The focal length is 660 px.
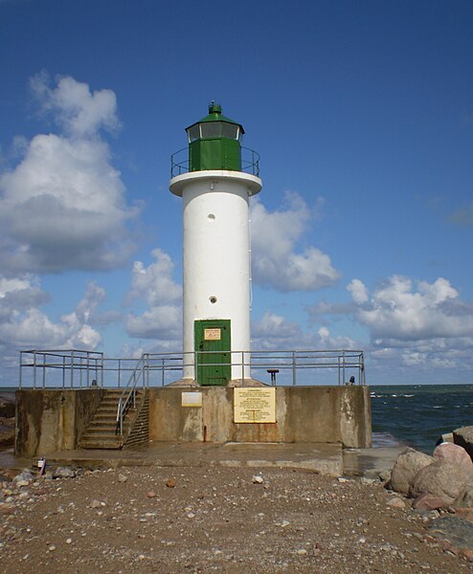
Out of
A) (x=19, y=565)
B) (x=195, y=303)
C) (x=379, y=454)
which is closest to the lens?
(x=19, y=565)

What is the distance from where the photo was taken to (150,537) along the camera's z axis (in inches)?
325

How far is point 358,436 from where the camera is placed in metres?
15.5

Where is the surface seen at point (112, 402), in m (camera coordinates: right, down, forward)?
(-2.98, 2.78, 15.93)

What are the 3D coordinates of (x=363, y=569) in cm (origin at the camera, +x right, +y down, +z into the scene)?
(137, 306, 716)

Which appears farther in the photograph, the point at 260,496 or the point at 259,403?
the point at 259,403

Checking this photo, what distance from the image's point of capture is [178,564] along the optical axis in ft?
23.9

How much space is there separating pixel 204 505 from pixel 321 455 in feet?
13.0

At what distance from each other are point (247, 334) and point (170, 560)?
1141cm

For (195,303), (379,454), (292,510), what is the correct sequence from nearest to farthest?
(292,510) → (379,454) → (195,303)

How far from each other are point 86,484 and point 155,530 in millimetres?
3066

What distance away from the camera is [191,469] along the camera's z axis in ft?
39.7

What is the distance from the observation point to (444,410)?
171 ft

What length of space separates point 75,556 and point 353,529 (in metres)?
3.50

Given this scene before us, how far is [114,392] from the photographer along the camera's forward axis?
53.7 feet

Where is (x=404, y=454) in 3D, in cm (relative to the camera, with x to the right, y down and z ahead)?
(299, 299, 1178)

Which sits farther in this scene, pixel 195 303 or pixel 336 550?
pixel 195 303

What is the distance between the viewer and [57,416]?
14.7 meters

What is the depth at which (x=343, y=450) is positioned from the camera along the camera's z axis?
15.3 meters

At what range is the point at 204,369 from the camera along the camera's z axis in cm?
1814

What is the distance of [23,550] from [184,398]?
816 centimetres

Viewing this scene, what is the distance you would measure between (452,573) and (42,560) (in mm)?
4609

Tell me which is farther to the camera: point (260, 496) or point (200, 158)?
point (200, 158)
